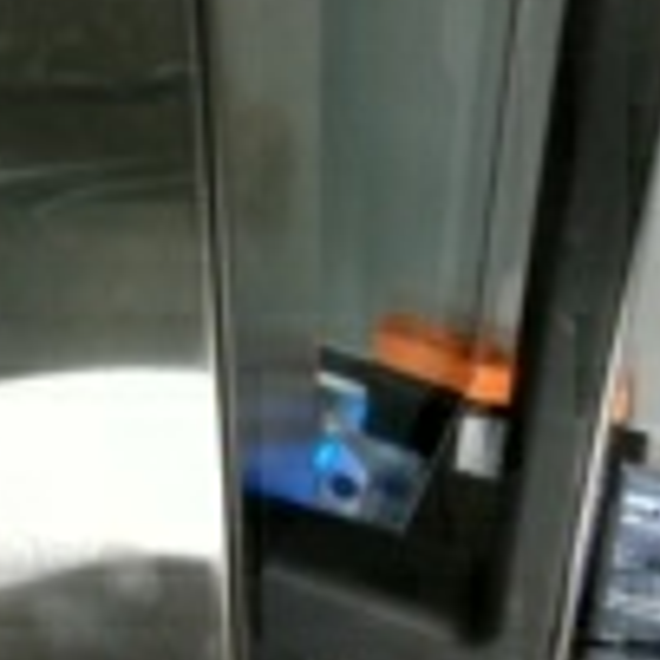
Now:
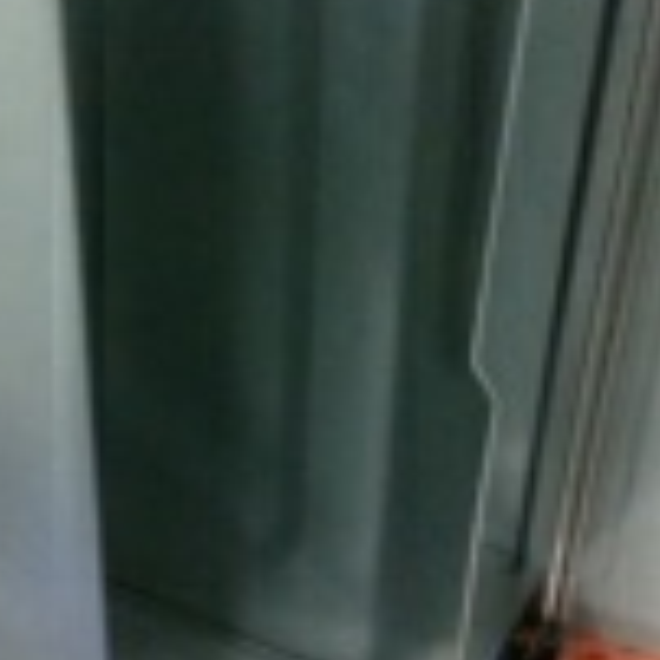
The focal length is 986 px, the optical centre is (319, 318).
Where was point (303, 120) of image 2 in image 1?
out of view
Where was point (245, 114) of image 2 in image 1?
out of view
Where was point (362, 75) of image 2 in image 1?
out of view
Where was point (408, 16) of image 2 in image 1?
out of view
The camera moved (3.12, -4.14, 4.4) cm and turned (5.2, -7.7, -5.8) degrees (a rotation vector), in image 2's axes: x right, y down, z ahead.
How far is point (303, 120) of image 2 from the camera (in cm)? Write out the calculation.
Match in image 1: out of view, so can't triangulate
Estimated depth ≈ 18.4 cm
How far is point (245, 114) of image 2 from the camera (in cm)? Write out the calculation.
Match in image 1: out of view, so can't triangulate
Estimated depth ≈ 18.9 cm
